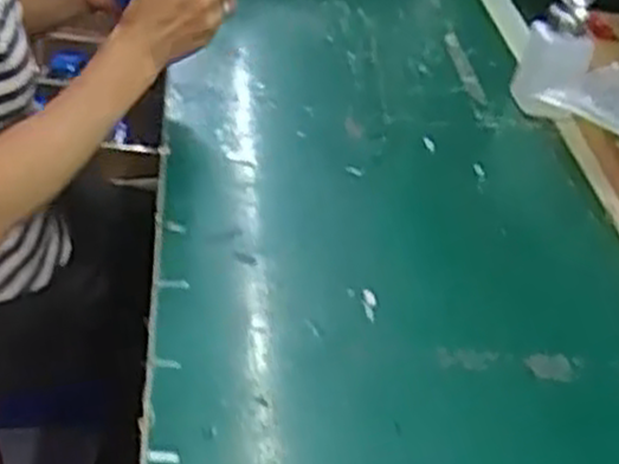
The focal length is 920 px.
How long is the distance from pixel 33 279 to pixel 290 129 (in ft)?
0.911

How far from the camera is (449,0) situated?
1.184 metres

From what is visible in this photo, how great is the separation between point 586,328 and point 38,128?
438mm

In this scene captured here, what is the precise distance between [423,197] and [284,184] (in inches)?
4.86

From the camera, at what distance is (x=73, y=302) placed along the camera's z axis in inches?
37.02

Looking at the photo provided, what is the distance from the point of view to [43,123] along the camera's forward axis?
28.09 inches

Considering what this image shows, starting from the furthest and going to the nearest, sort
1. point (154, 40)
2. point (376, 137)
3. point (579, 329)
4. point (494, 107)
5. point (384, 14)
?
1. point (384, 14)
2. point (494, 107)
3. point (376, 137)
4. point (154, 40)
5. point (579, 329)

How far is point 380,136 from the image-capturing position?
2.978 ft

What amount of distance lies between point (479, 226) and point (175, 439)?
14.34 inches

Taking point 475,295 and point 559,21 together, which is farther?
point 559,21

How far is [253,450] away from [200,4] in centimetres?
39.6

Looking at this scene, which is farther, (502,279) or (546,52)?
(546,52)

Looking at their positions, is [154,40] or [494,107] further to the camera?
[494,107]

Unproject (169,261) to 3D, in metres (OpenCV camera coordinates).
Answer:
(-0.105, 0.022, 0.692)

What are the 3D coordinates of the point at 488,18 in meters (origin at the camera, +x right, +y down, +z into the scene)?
(0.215, -0.257, 1.185)

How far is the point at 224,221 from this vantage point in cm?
75.7

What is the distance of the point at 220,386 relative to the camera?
59.0 centimetres

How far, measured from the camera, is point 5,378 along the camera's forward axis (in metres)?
1.046

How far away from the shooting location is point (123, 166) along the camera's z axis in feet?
3.657

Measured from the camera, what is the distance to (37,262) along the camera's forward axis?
33.45 inches

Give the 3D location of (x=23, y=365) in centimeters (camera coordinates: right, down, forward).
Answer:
(-33.0, 15.2, 103.3)

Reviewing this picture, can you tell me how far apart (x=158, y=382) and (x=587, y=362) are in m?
0.304

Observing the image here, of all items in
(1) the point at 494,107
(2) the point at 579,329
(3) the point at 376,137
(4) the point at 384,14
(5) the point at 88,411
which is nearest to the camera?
(2) the point at 579,329
